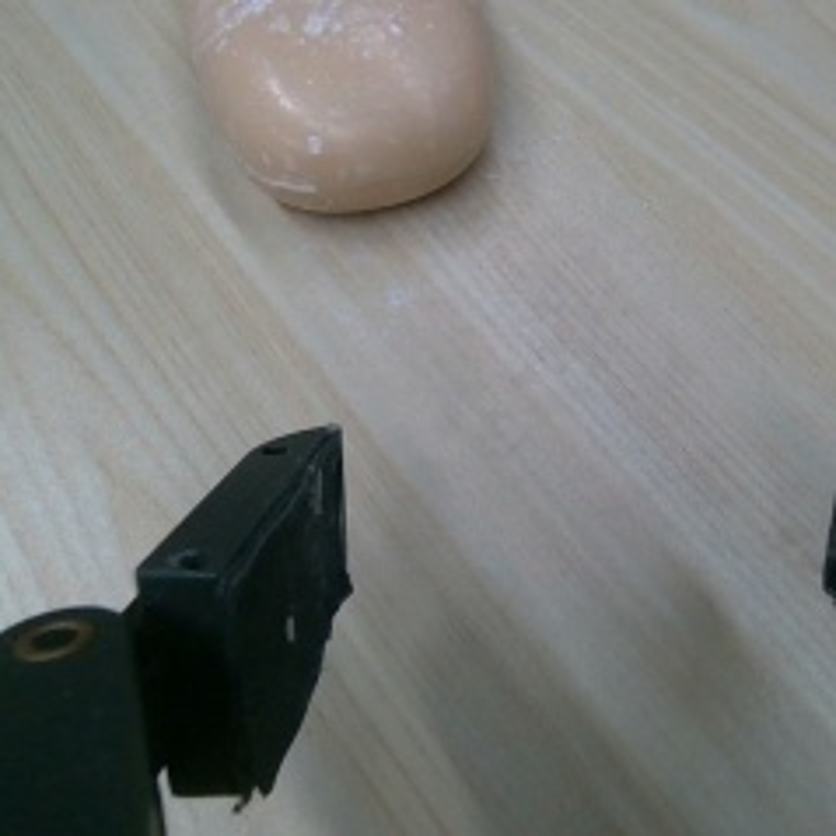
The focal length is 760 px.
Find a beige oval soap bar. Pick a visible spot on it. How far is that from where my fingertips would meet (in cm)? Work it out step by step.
Where the fingertips would meet: at (572, 477), depth: about 11.2 cm
Beige oval soap bar: at (348, 82), depth: about 13.5 cm
Forward = object depth - fingertip depth = 13.5 - 11.2 = 2.3 cm
Right of the fingertips: about -3.8 cm
Down from the fingertips: about -6.9 cm
Straight-line distance = sqrt(forward^2 + right^2 + down^2) = sqrt(2.3^2 + (-3.8)^2 + (-6.9)^2) = 8.2 cm
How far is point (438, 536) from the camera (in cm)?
12.9
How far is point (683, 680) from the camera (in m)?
0.123
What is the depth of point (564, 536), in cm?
13.0
